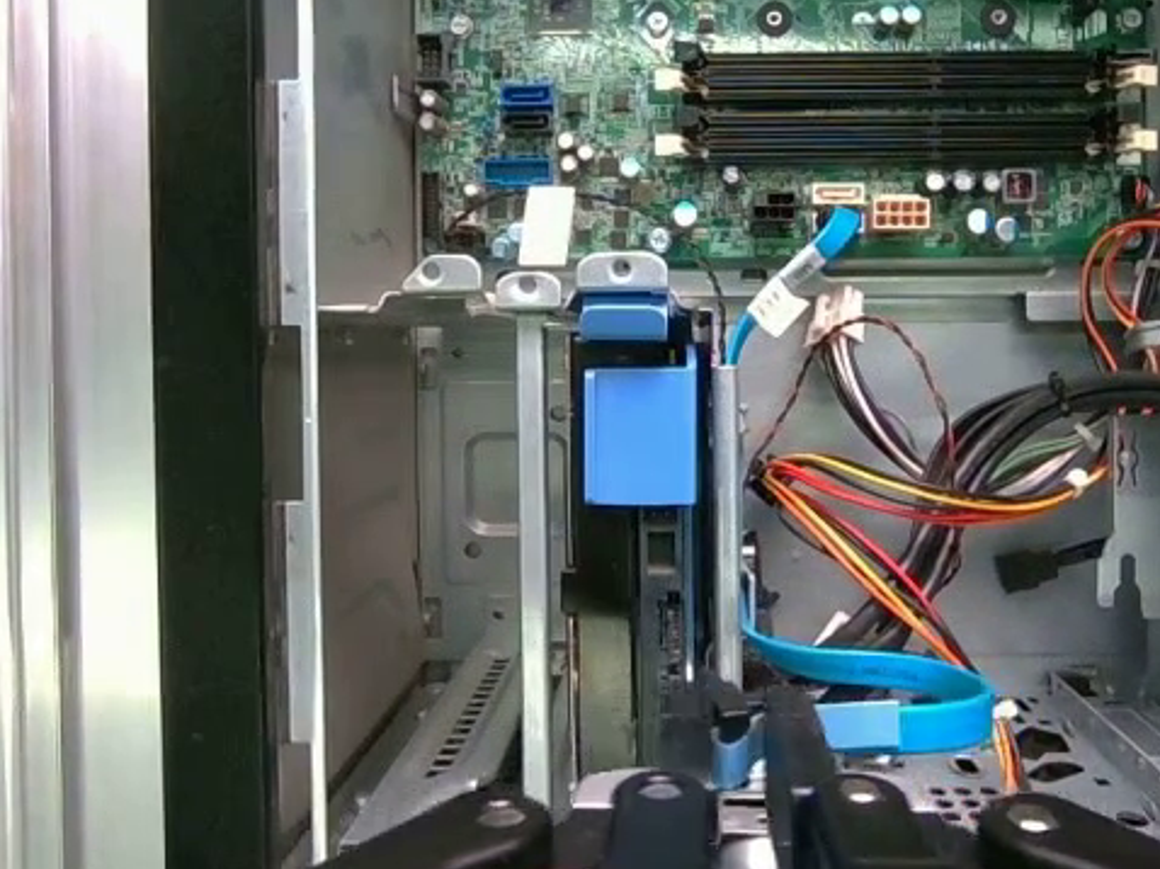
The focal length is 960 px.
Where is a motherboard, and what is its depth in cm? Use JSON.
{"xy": [704, 6], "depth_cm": 32.0}
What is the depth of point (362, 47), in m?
0.271
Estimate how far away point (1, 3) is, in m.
0.343
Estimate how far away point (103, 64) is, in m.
0.343
